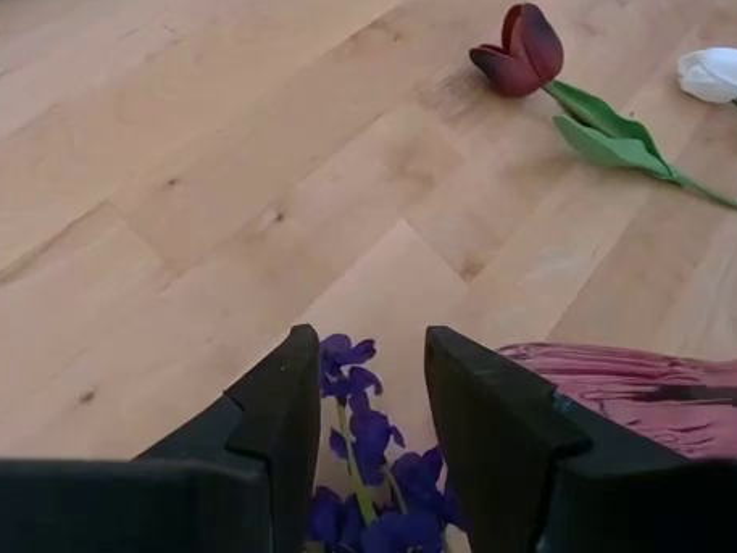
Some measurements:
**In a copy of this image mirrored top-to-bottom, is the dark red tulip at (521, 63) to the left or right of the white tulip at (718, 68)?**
left

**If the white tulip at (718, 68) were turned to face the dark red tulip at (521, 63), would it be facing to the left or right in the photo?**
left

